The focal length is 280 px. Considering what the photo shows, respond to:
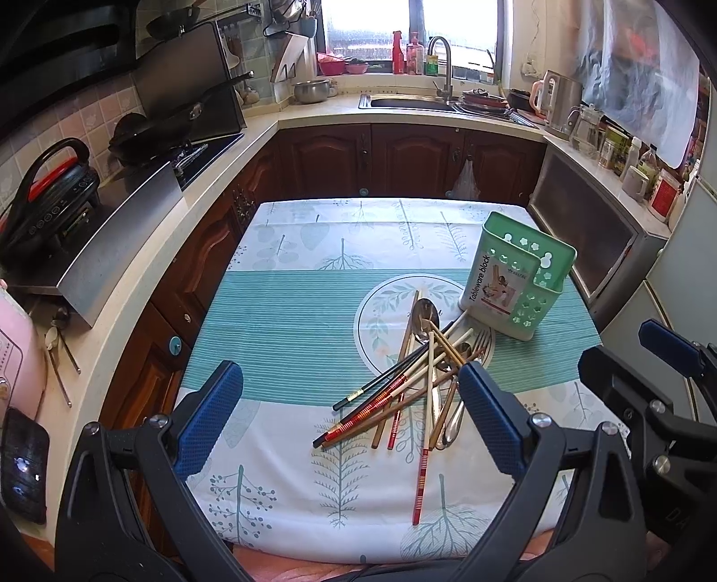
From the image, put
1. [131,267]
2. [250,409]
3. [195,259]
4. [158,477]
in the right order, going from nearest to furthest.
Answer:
[158,477] < [250,409] < [131,267] < [195,259]

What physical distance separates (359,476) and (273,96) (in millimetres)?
1284

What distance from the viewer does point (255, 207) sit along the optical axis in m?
0.799

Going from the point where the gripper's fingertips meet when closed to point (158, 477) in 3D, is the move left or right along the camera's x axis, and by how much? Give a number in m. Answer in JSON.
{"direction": "left", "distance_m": 0.051}

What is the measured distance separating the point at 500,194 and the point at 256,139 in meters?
1.015

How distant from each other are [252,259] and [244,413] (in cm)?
28.4

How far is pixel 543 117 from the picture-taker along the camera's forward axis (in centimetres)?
93.0

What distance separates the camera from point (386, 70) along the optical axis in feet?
3.816

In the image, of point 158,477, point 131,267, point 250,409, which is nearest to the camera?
point 158,477

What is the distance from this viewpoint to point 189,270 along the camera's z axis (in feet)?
1.661

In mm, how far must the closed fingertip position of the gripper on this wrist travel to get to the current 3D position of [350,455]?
198

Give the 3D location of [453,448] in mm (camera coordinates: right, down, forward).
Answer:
(112, 184, 250)

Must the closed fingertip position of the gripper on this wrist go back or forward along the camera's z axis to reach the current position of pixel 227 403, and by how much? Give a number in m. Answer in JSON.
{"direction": "back", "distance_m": 0.033}

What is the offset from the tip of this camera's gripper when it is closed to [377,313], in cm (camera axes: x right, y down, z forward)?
(3.5, 0.7, 25.8)

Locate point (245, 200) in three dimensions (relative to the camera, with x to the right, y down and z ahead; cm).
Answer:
(-31.1, -24.3, 72.3)

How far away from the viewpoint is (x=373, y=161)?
100.3cm

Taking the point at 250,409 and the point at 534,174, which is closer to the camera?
the point at 250,409

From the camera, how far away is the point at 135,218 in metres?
0.369

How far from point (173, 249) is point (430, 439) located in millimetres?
524

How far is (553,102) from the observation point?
0.757m

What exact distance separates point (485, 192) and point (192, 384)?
1.222 meters

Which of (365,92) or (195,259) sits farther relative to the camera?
(365,92)

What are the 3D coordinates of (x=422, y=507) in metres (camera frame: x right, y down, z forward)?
(0.072, 0.233, 0.208)

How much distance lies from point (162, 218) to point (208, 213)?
4.53 inches

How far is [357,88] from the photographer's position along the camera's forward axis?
1188 mm

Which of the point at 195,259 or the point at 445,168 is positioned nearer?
the point at 195,259

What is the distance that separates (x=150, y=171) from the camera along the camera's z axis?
0.575 m
